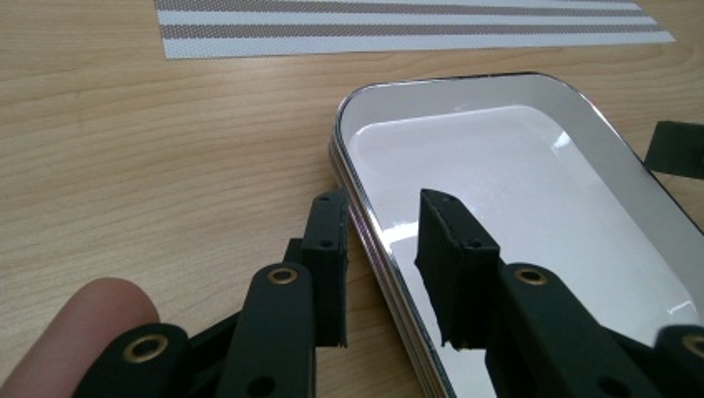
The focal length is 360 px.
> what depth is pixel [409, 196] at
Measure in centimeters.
16.8
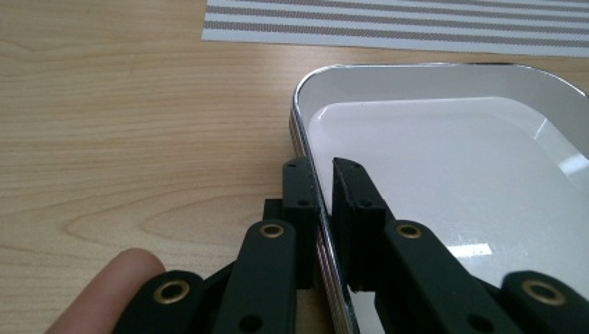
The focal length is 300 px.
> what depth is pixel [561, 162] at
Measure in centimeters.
16.1
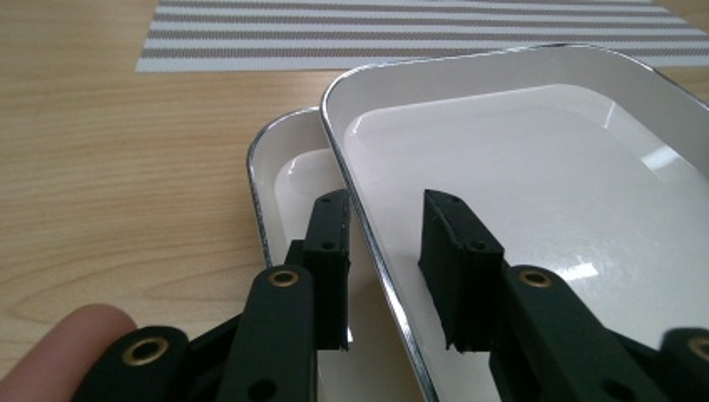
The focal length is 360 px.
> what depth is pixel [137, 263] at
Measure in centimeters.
12.8
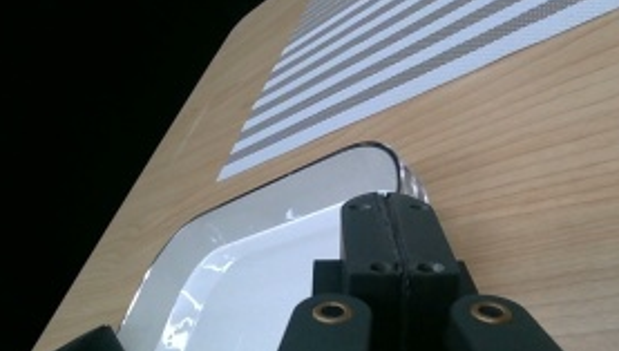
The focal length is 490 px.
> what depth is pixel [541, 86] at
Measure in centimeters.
17.3
